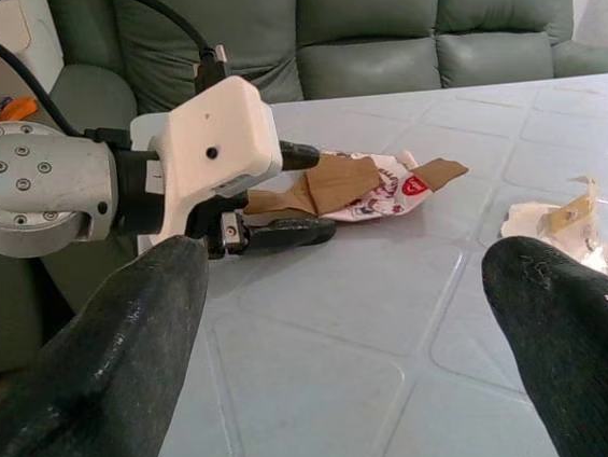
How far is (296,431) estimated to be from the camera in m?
0.19

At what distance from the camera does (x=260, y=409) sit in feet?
0.64

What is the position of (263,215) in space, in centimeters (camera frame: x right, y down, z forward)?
(-3.0, -1.0, 32.2)

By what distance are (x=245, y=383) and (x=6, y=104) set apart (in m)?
0.91

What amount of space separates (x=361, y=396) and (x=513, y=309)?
130mm

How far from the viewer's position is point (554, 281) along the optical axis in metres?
0.07

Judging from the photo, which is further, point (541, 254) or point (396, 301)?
point (396, 301)

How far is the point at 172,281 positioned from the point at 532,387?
0.231ft

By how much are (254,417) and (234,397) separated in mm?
14

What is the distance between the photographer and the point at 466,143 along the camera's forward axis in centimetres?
45.1

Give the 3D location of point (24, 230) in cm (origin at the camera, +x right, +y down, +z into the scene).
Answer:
(-13.5, 0.1, 21.2)

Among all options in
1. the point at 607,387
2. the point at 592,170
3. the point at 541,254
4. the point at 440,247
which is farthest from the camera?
the point at 592,170

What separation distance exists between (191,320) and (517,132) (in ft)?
1.61

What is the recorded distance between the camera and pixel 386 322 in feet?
0.78

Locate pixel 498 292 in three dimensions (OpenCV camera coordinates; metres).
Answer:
(0.042, 0.014, 0.093)

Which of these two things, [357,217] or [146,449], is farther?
[357,217]

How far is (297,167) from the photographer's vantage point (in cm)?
31.6

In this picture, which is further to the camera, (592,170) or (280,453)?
(592,170)

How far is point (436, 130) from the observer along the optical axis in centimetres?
47.7

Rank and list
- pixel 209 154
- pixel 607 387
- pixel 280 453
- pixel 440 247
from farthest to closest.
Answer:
pixel 440 247 → pixel 209 154 → pixel 280 453 → pixel 607 387

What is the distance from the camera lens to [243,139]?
0.695ft

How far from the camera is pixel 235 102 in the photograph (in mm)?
216

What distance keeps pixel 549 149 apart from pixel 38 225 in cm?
45.9
